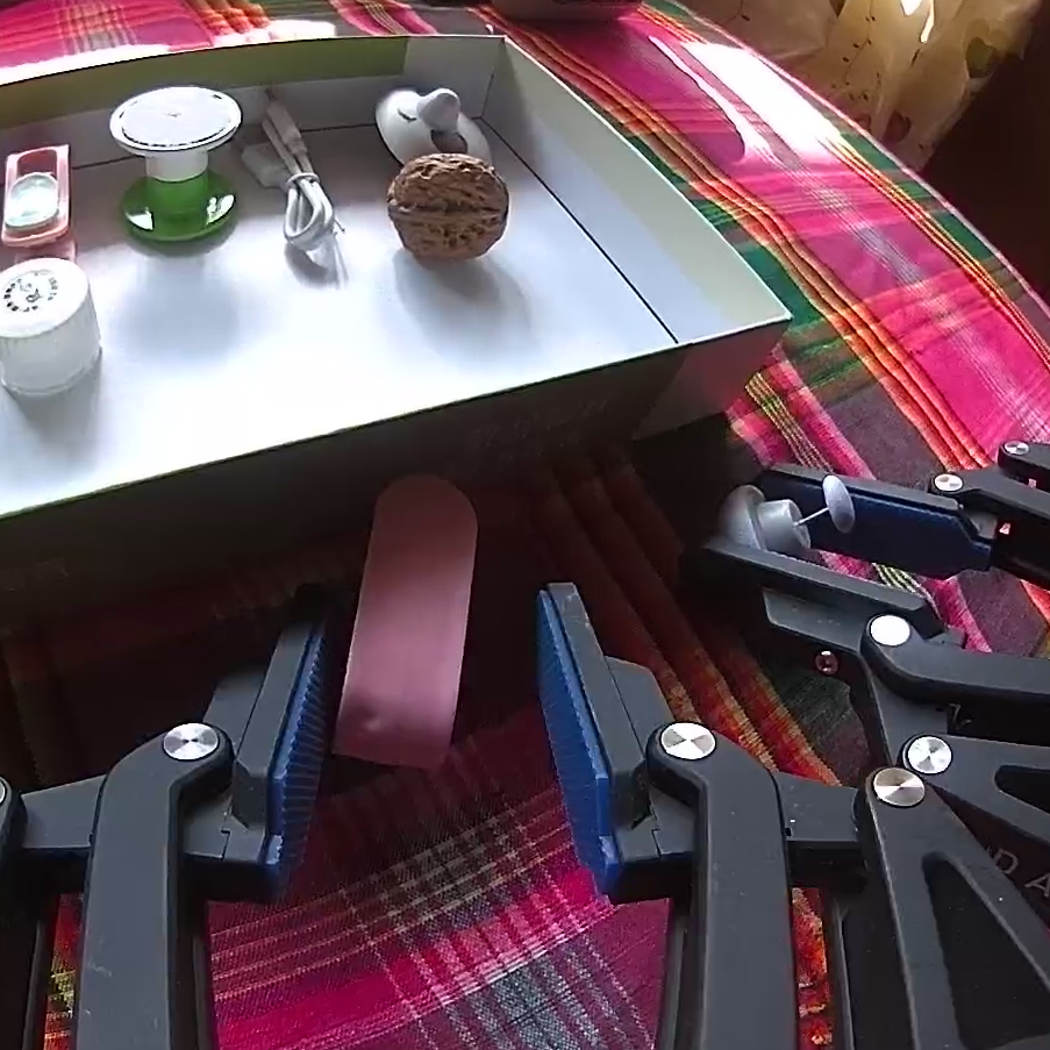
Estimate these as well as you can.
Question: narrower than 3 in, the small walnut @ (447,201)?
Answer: yes

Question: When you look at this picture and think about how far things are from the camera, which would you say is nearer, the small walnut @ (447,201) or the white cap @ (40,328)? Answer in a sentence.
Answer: The small walnut @ (447,201) and the white cap @ (40,328) differ in depth, and the closer of them is the white cap.

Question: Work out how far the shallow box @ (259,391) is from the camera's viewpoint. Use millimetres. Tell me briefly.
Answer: The shallow box @ (259,391) sits 157 mm from the camera.

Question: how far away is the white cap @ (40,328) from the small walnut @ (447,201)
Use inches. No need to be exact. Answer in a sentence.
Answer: From the small walnut @ (447,201) to the white cap @ (40,328) it is 4 in.

